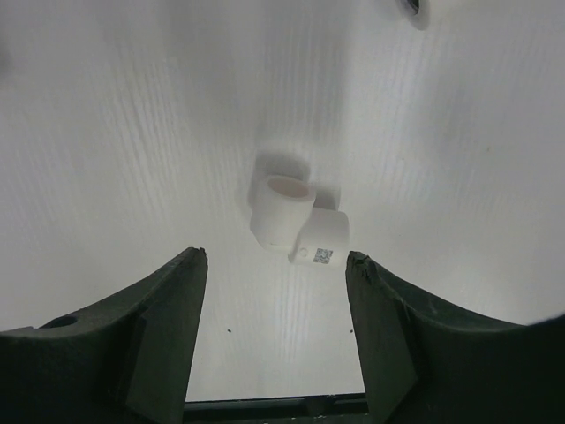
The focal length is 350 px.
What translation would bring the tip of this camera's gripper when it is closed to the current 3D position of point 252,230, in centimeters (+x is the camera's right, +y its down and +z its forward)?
(-1.5, -0.8, 6.2)

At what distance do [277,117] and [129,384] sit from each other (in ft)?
0.511

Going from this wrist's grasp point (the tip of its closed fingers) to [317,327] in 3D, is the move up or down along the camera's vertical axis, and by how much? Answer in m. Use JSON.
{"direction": "down", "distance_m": 0.076}

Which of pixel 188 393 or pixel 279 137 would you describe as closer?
pixel 279 137

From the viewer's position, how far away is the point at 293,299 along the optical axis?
0.271 metres

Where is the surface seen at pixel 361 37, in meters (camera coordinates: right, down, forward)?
(0.040, -0.091, 0.177)

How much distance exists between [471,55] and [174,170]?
17.9 cm

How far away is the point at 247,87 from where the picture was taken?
0.613ft

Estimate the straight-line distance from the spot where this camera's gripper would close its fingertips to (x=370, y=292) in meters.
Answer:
0.052

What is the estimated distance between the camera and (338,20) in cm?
17.2

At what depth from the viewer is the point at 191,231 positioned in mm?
234

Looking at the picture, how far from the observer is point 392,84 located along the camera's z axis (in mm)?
190

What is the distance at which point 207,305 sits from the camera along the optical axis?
0.270 metres

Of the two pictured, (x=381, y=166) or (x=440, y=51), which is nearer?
(x=440, y=51)

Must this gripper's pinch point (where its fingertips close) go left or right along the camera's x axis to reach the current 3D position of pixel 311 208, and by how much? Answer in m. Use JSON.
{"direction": "right", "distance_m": 0.020}

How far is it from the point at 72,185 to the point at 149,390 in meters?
0.170

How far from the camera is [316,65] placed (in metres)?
0.183

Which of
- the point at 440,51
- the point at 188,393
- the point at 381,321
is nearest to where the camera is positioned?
the point at 381,321

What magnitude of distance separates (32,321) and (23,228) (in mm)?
91

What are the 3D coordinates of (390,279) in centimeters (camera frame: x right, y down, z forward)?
(3.3, 2.0, 10.6)

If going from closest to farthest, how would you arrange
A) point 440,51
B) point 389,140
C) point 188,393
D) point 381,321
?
point 381,321, point 440,51, point 389,140, point 188,393

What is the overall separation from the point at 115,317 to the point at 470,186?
0.734 feet

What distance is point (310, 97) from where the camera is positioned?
192mm

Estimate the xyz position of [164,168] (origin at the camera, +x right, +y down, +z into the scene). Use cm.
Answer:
(-7.2, -2.8, 20.9)

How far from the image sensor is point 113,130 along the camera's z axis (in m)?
0.195

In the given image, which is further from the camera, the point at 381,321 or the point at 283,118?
the point at 283,118

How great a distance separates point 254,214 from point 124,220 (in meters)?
0.088
